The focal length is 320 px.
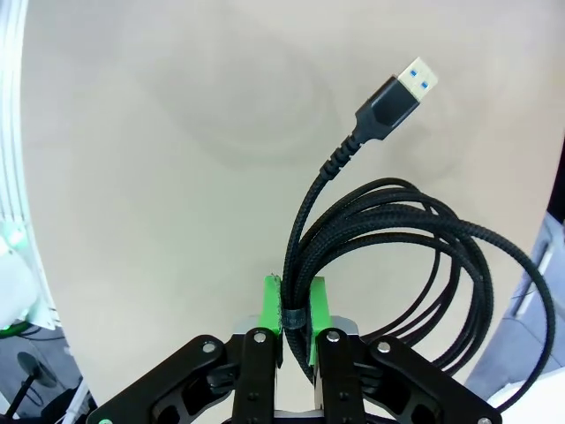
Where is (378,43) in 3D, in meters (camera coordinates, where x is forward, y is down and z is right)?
(0.230, -0.145, 0.079)

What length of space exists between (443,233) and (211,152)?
0.197 meters

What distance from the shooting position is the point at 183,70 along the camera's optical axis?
236 mm

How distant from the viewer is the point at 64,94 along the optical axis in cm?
23.6

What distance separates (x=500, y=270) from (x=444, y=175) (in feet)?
0.519

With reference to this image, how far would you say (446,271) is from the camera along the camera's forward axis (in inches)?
12.50

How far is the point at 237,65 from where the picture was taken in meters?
0.237

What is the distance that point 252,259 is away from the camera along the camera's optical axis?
0.306 metres

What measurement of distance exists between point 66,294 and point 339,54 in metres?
0.397

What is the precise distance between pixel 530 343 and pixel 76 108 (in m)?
2.550

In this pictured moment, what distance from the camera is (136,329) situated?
13.46 inches

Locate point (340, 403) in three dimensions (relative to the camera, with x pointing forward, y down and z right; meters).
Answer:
(0.075, 0.049, 0.015)

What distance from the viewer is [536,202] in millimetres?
288

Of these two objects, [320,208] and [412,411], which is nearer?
[412,411]

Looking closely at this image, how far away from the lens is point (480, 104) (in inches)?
9.78

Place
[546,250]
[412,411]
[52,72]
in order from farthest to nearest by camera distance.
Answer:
[546,250] > [52,72] > [412,411]

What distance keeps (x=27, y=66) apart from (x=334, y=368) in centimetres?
36.2

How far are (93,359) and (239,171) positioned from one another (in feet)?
1.143

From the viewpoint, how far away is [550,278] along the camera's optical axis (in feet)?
4.704

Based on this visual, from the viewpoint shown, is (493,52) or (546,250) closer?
(493,52)

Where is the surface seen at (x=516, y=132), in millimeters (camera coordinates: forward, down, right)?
(257, -89, 238)

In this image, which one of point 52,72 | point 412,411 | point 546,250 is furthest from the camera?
point 546,250

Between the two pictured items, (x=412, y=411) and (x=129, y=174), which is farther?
(x=129, y=174)
